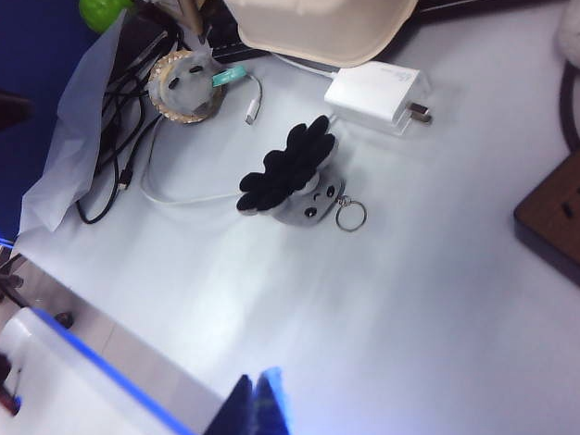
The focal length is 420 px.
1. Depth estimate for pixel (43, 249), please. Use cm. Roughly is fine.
about 54 cm
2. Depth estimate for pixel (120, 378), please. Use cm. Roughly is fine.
about 41 cm
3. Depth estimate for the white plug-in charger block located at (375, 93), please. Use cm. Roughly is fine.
about 31 cm
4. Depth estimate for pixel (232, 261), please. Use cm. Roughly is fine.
about 37 cm
